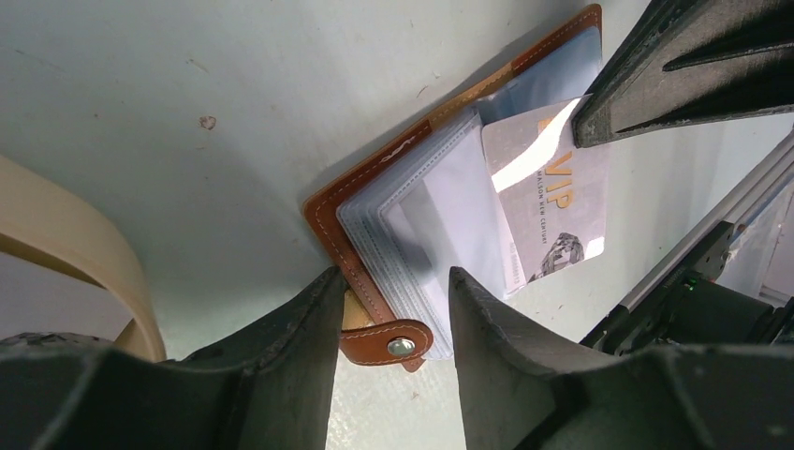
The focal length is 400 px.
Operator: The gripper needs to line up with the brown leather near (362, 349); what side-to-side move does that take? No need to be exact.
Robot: 12 millimeters left.
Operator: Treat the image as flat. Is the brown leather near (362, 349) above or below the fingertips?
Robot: Below.
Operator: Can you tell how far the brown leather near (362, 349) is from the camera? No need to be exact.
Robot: About 155 millimeters.
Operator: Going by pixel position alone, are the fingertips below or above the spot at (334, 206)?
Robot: Below.
